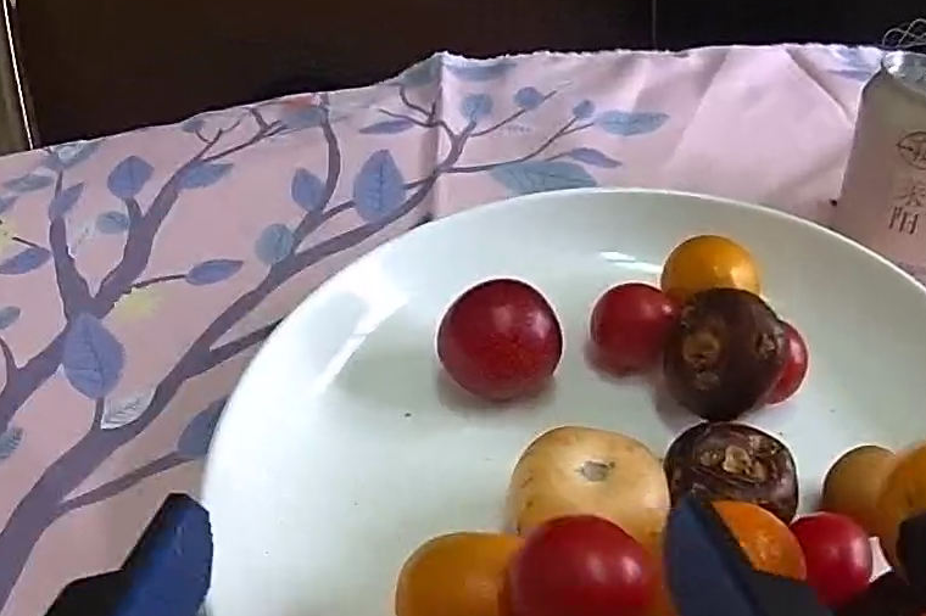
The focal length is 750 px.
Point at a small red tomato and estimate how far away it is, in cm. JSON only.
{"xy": [497, 346], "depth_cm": 23.2}
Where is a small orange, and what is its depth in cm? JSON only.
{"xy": [701, 264], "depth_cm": 24.4}
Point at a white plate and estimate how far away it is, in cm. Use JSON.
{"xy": [349, 451], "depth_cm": 23.6}
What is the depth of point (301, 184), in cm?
36.3
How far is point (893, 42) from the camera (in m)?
0.930
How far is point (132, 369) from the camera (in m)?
0.284
